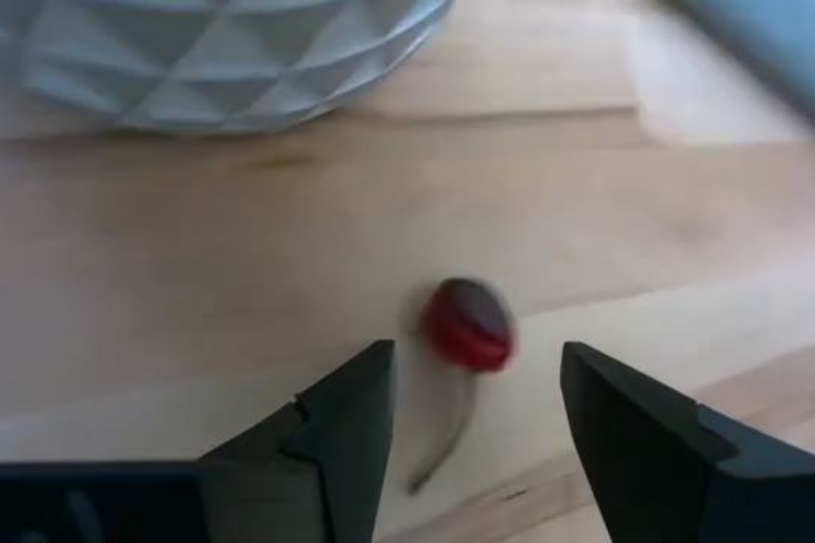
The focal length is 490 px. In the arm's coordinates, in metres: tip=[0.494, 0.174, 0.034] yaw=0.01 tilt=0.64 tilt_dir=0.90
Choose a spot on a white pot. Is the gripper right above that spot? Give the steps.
White pot: pixel (204, 61)
Where the gripper would land: (477, 360)
Offset right in the image ≈ -0.059 m
Offset up in the image ≈ 0.045 m
Image right, in the arm's axes = (cos(yaw), sin(yaw)) = (cos(0.01), sin(0.01)) = (1.000, 0.010)
Image up, in the arm's axes = (-sin(yaw), cos(yaw)) = (-0.010, 1.000)
Move = offset right * image right + offset up * image up = -0.059 * (1.000, 0.010) + 0.045 * (-0.010, 1.000) = (-0.059, 0.044) m
Target = tip + move = (0.494, 0.174) + (-0.059, 0.044) = (0.435, 0.218) m
Length of the move = sqrt((-0.059)^2 + 0.044^2) = 0.074 m
Lined up (within 0.02 m)? 0.074 >= 0.02, so no
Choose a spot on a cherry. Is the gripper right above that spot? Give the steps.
Cherry: pixel (471, 325)
Where the gripper would land: (477, 360)
Offset right in the image ≈ -0.002 m
Offset up in the image ≈ 0.008 m
Image right, in the arm's axes = (cos(yaw), sin(yaw)) = (cos(0.01), sin(0.01)) = (1.000, 0.010)
Image up, in the arm's axes = (-sin(yaw), cos(yaw)) = (-0.010, 1.000)
Move = offset right * image right + offset up * image up = -0.002 * (1.000, 0.010) + 0.008 * (-0.010, 1.000) = (-0.002, 0.008) m
Target = tip + move = (0.494, 0.174) + (-0.002, 0.008) = (0.492, 0.182) m
Length of the move = sqrt((-0.002)^2 + 0.008^2) = 0.008 m
Lined up (within 0.02 m)? 0.008 < 0.02, so yes
